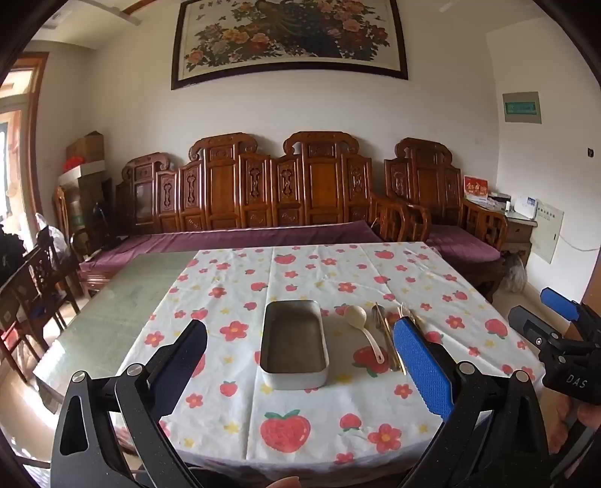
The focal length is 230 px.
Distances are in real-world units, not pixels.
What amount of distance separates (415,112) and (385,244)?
1.22m

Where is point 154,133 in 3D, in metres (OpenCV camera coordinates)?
(-1.150, -0.965, 1.376)

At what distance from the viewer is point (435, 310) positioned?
1.768ft

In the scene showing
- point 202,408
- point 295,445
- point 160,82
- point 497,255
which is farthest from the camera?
point 160,82

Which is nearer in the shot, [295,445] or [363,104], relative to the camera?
[295,445]

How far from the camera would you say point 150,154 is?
1.42 m

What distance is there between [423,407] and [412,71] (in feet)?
6.64

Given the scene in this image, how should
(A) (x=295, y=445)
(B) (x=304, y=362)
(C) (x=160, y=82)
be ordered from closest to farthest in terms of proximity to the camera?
(A) (x=295, y=445), (B) (x=304, y=362), (C) (x=160, y=82)

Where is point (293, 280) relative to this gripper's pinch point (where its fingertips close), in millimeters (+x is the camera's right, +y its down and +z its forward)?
(-20, 43, 581)

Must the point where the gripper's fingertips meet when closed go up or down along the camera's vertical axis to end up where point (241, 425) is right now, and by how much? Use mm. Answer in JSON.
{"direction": "down", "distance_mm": 244}

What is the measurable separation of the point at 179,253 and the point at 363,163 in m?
1.28

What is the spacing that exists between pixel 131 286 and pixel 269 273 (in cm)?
52.6

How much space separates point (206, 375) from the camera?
38.7cm

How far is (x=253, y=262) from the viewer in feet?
2.71

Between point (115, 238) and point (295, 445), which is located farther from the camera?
point (115, 238)

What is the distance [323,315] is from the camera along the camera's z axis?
0.56 metres

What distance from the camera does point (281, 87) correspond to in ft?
4.26

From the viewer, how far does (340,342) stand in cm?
47.1

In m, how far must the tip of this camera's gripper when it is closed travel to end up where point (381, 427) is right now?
0.32

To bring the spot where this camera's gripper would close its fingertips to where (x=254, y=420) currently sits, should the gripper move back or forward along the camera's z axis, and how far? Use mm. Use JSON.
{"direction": "forward", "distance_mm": 175}

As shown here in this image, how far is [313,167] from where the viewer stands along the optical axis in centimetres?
148.1

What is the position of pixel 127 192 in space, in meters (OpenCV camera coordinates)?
(-1.445, -0.526, 1.486)

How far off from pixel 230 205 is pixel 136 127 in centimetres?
113.8

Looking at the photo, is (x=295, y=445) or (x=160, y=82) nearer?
(x=295, y=445)

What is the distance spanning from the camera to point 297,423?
302mm

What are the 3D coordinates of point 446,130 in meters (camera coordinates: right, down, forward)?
(1.179, -1.003, 1.380)

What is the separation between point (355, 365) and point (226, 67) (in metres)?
1.87
